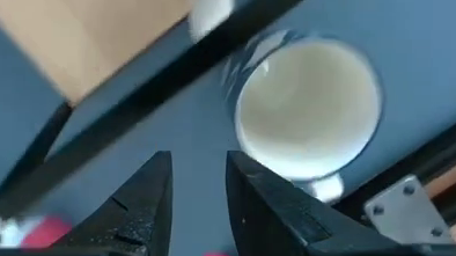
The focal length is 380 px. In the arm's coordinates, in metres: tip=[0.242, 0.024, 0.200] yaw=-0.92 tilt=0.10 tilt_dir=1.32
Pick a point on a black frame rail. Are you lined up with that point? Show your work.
Black frame rail: pixel (185, 74)
Where the gripper would land: (203, 61)
Gap right in the picture ≈ -0.014 m
Gap up in the picture ≈ -0.012 m
Picture right, in the arm's axes = (cos(yaw), sin(yaw)) = (cos(-0.92), sin(-0.92)) = (0.606, -0.796)
Picture up, in the arm's axes = (-sin(yaw), cos(yaw)) = (0.796, 0.606)
Move = gap right * picture right + gap up * picture up = -0.014 * (0.606, -0.796) + (-0.012) * (0.796, 0.606) = (-0.018, 0.004) m
Goal = tip + move = (0.242, 0.024) + (-0.018, 0.004) = (0.224, 0.028) m
Distance to move = sqrt((-0.018)^2 + 0.004^2) = 0.018 m
Lined up (within 0.02 m)? 0.018 < 0.02, so yes
